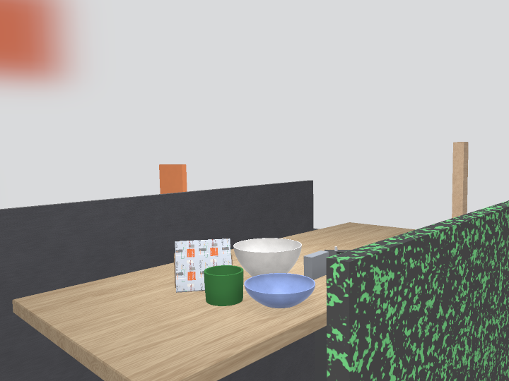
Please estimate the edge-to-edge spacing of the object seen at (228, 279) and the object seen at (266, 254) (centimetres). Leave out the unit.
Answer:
5.3
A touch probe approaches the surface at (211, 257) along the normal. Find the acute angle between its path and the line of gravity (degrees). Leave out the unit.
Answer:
63
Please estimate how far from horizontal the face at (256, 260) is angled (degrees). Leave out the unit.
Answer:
71
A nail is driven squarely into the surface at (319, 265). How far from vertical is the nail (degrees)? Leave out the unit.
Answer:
90
